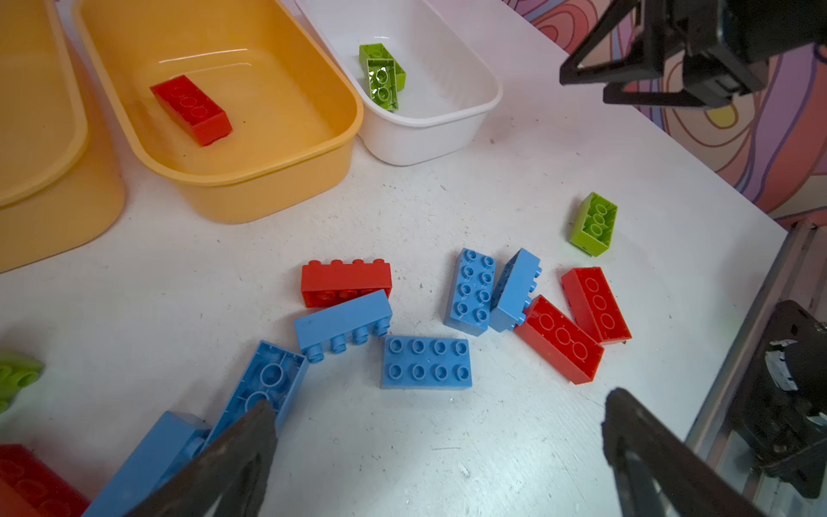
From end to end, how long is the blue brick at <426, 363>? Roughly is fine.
6 centimeters
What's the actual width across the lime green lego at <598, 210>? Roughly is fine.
4 centimeters
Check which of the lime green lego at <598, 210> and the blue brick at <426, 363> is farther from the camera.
the lime green lego
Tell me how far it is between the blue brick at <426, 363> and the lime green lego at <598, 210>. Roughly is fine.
26 centimeters
